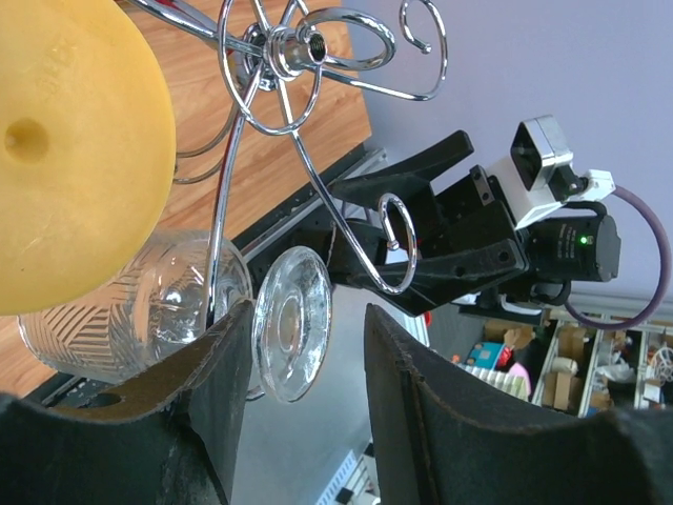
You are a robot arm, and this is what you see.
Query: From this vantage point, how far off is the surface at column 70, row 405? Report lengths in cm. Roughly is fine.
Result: Roughly 42 centimetres
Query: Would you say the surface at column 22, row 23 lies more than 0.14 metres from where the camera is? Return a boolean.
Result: False
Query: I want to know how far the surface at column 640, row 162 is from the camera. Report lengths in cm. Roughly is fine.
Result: Roughly 67 centimetres
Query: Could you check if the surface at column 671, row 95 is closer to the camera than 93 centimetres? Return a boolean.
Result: True
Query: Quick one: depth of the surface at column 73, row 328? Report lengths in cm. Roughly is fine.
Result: Roughly 17 centimetres
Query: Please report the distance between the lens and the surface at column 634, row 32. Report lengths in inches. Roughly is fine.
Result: Roughly 24 inches
